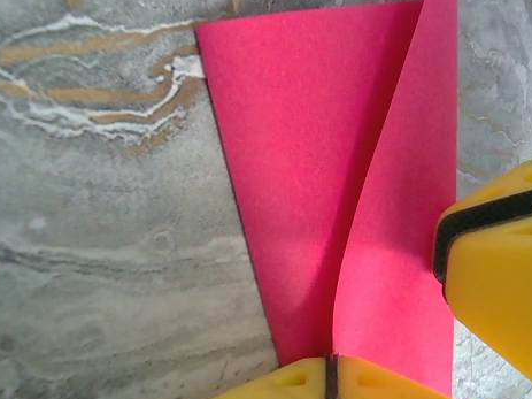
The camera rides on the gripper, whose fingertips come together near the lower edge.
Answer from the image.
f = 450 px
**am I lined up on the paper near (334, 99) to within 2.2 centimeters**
Nope.

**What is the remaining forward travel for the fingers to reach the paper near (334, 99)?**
2.2 centimeters.

